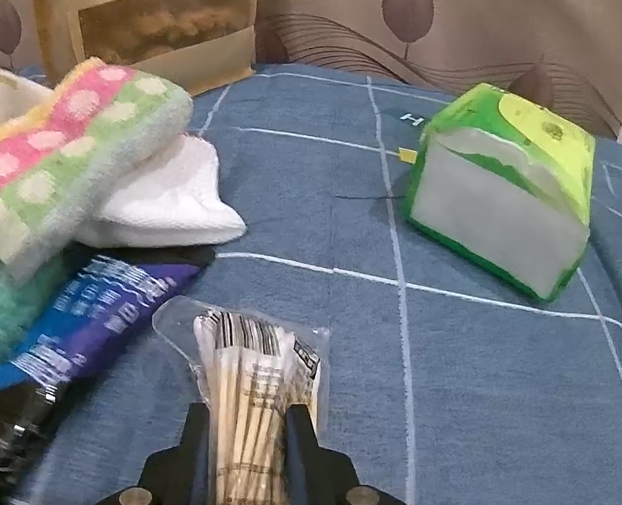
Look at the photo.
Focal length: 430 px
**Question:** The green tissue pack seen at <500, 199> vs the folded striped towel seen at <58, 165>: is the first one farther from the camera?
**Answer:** Yep

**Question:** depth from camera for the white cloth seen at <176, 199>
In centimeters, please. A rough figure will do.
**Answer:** 18

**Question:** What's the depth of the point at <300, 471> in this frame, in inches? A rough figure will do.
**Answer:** 3

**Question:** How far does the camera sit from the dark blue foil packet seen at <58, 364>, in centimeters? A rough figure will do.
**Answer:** 12

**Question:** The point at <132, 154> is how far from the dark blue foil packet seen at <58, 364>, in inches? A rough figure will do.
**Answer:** 4

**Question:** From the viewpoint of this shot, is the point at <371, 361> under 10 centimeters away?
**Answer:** Nope

